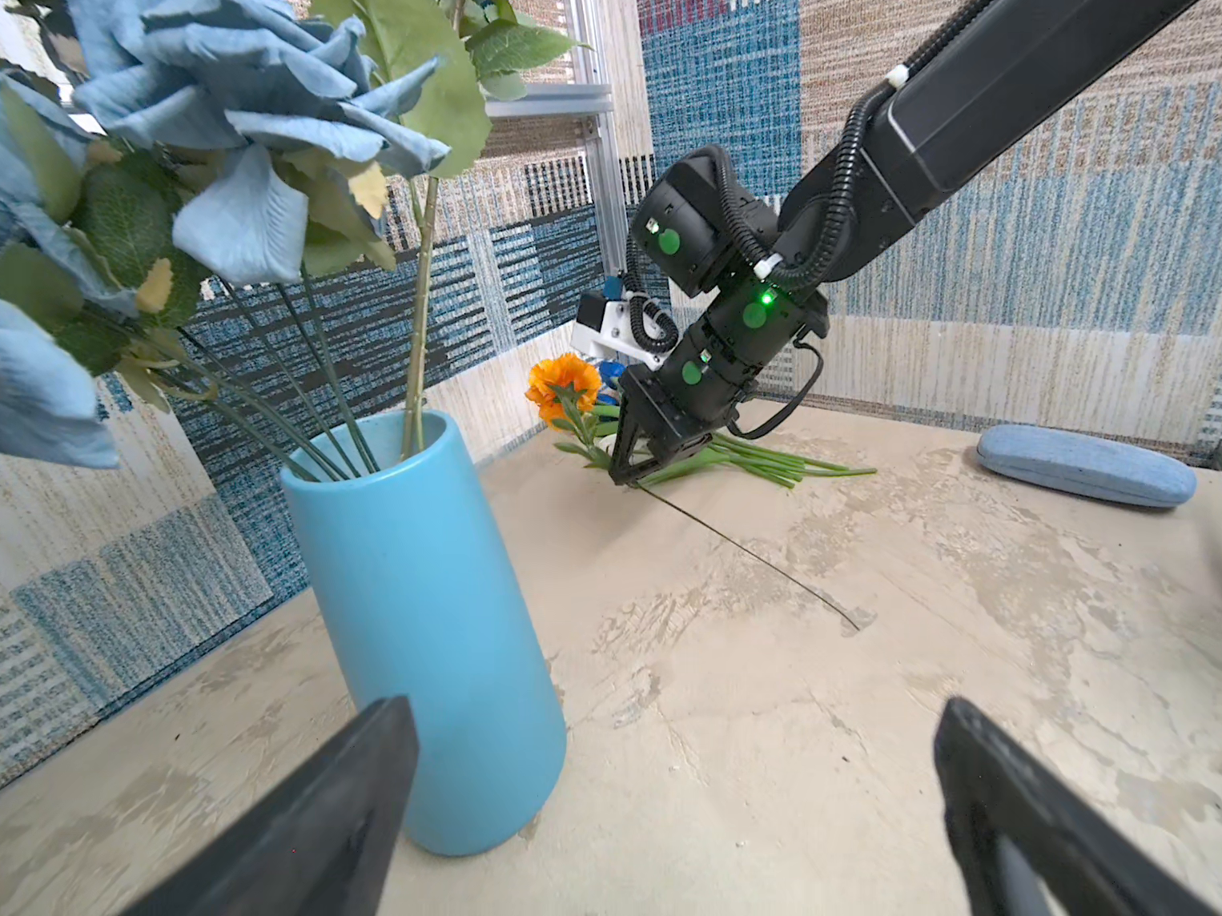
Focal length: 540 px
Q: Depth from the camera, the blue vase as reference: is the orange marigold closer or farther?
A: Farther.
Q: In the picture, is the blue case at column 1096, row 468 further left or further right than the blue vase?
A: Right.
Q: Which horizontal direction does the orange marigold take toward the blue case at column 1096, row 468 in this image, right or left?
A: Right.
